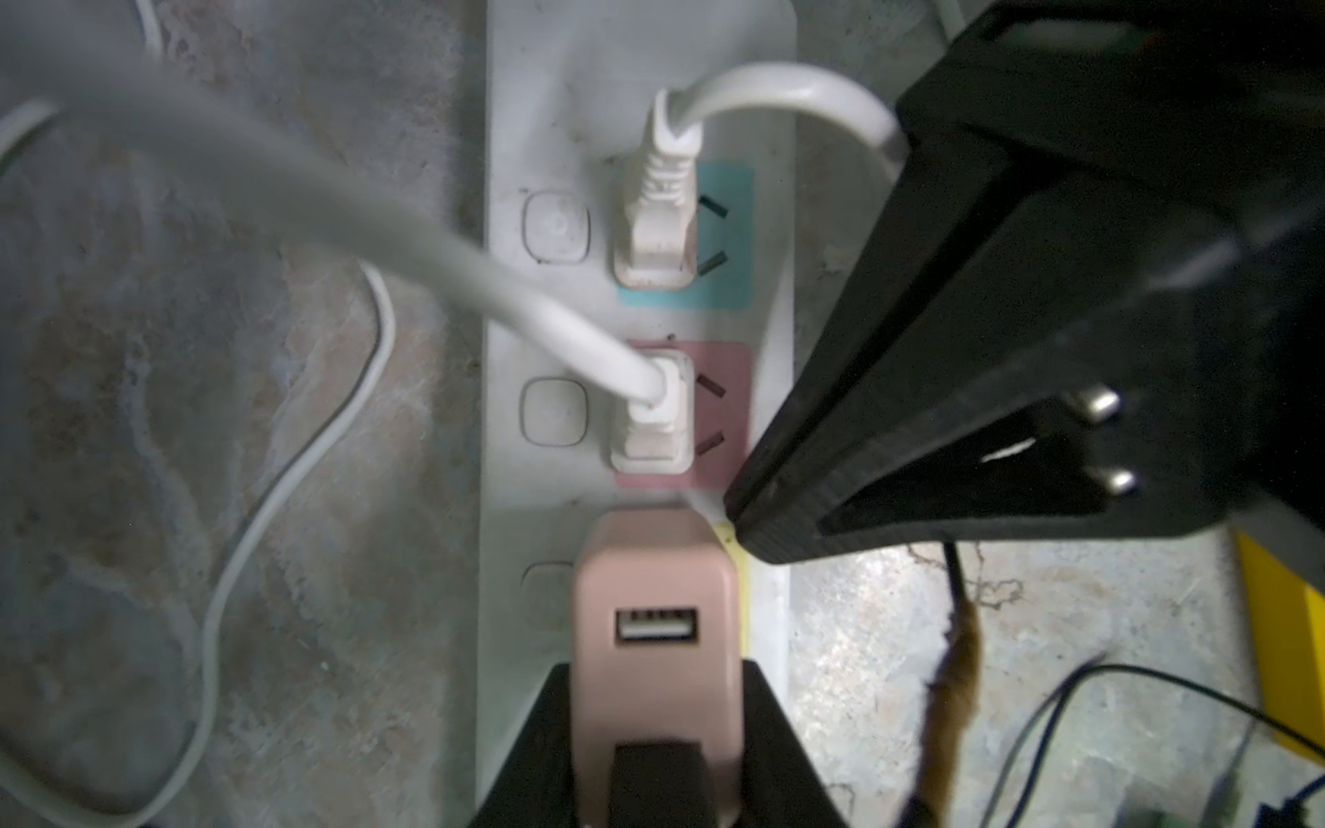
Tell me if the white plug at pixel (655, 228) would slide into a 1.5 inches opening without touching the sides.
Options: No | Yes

Yes

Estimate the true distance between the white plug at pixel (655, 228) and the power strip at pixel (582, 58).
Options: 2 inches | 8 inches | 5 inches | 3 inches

2 inches

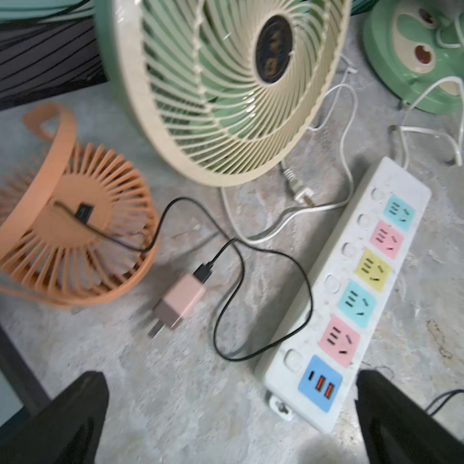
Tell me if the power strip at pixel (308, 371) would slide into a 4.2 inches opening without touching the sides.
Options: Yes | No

Yes

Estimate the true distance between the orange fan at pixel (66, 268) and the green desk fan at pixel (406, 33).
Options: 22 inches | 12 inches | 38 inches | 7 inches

22 inches

